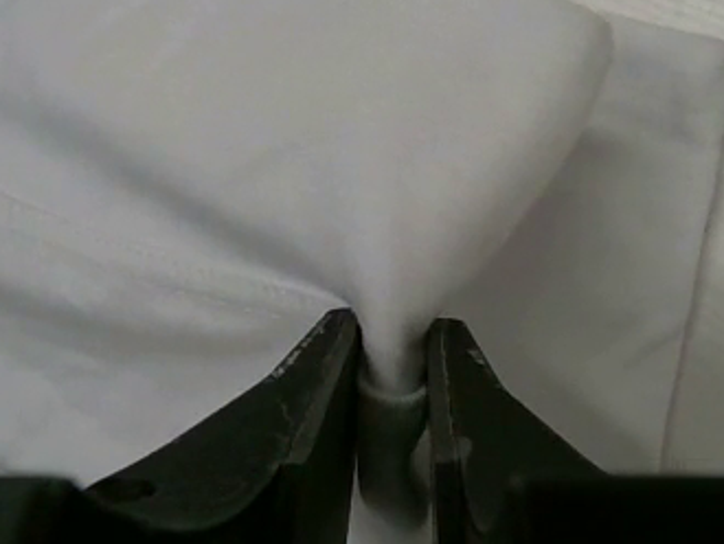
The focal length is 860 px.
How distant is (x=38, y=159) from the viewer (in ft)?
0.863

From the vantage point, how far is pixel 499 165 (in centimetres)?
18.7

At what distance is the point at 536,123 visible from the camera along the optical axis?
18.8 cm

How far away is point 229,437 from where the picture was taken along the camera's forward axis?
92 mm

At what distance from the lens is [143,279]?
243 millimetres

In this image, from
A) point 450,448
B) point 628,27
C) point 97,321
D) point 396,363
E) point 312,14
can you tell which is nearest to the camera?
point 450,448

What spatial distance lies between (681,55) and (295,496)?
14.4 centimetres

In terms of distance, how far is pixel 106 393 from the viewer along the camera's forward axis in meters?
0.261

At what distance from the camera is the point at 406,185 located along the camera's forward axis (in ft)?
0.637

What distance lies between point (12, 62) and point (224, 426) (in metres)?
0.204

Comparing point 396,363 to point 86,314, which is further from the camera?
point 86,314

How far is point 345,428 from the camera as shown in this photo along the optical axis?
120 millimetres

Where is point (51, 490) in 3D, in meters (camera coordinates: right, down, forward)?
(-0.013, 0.009, 0.038)

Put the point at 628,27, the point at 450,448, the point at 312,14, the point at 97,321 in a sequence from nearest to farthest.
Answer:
the point at 450,448 < the point at 628,27 < the point at 312,14 < the point at 97,321

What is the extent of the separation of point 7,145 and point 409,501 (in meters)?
0.181

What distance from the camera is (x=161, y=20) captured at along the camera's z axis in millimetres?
243

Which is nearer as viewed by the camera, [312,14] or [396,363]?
[396,363]

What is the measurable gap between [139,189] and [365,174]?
7.5 centimetres

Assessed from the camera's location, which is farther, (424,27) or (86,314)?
(86,314)

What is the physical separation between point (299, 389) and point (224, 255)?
0.411 feet

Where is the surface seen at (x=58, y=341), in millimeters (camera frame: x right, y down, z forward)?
(-91, 21, 266)

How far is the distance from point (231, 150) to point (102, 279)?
58 millimetres

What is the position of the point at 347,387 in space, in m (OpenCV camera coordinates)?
(-0.002, 0.016, 0.123)
